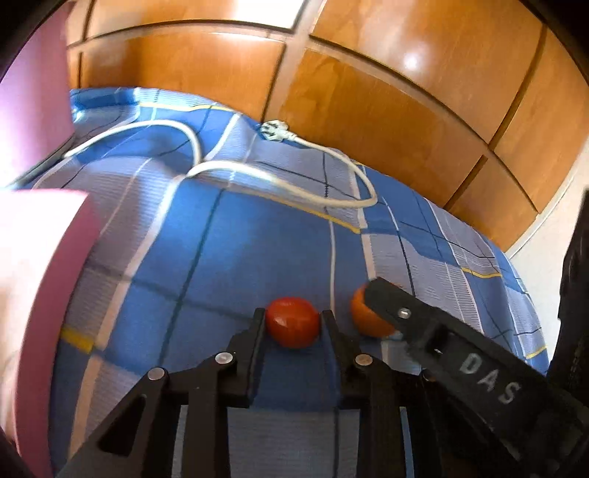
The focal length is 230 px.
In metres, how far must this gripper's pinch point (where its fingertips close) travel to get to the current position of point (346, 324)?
0.041

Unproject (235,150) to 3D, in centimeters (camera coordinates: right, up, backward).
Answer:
(-6.3, 11.7, -22.3)

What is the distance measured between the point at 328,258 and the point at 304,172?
0.107 meters

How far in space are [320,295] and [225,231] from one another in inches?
3.11

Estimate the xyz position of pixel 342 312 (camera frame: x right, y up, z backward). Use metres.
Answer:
(0.035, -0.039, -0.150)

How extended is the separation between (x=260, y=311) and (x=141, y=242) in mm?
92

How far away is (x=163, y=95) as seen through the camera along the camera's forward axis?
0.733 feet

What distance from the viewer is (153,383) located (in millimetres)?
57

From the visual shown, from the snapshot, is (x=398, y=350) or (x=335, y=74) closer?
(x=398, y=350)

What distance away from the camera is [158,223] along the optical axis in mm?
137

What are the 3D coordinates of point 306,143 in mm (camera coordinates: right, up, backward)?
(18, 151, -275)

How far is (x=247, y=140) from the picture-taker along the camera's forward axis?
0.799 ft

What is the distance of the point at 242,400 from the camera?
61 mm

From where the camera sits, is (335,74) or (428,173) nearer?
(335,74)

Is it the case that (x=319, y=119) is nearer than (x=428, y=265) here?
No

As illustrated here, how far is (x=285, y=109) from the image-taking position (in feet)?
0.903

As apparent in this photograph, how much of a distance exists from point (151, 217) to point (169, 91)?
0.244 m

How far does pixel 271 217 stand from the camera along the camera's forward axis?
0.174 metres

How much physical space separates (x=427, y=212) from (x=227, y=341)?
1.082 feet

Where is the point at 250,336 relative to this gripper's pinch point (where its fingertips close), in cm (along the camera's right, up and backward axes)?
(-1.8, 0.0, 3.9)

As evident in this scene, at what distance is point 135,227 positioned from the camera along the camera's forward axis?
0.424 feet

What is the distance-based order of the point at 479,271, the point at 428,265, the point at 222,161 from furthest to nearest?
the point at 479,271 > the point at 428,265 > the point at 222,161

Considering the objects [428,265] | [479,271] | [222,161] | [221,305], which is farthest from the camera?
[479,271]

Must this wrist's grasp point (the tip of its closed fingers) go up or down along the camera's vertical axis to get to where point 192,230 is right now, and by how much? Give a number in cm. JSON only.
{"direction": "up", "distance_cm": 5.3}

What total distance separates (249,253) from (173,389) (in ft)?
0.337

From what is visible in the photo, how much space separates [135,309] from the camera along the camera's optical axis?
10.1 centimetres

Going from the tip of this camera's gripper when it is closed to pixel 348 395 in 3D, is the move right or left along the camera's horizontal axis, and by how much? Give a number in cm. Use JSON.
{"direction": "right", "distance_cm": 1.8}
